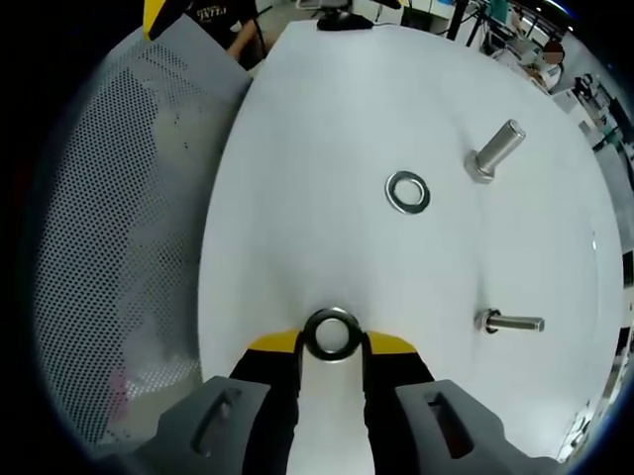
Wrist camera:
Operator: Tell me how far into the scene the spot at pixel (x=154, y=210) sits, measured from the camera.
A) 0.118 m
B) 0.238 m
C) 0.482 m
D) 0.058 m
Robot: A
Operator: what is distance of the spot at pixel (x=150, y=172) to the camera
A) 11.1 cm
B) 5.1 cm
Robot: A
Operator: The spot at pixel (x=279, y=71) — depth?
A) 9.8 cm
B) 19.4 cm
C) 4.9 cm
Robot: B
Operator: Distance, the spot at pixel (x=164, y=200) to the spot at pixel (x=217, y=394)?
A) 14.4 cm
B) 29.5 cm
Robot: A
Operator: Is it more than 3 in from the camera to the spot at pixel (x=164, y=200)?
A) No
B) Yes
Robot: B
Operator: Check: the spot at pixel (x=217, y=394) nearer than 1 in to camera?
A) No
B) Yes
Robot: A
